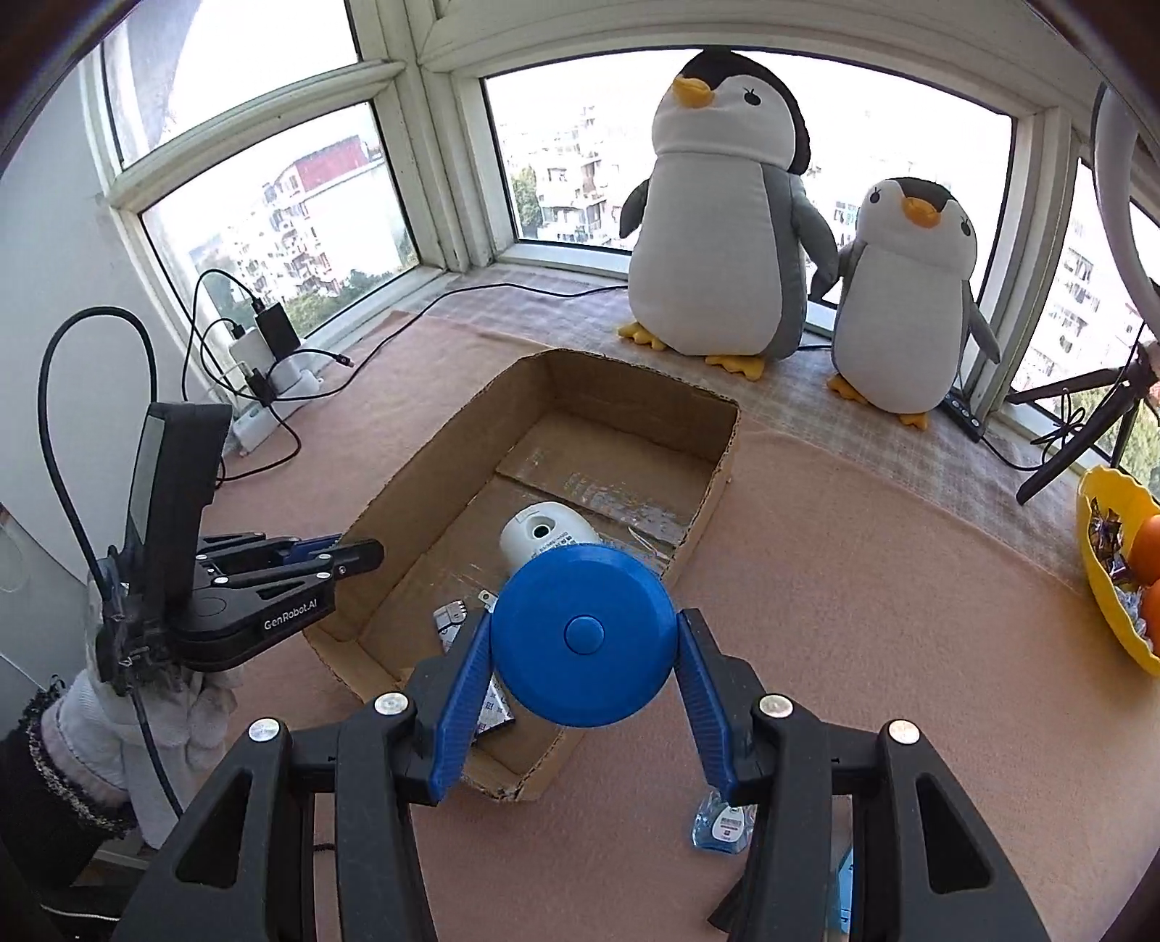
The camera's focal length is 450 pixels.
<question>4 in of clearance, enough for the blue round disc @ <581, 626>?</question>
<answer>yep</answer>
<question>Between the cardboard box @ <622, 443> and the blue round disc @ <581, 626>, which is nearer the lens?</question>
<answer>the blue round disc</answer>
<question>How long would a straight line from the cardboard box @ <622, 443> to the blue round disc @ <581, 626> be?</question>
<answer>24.1 cm</answer>
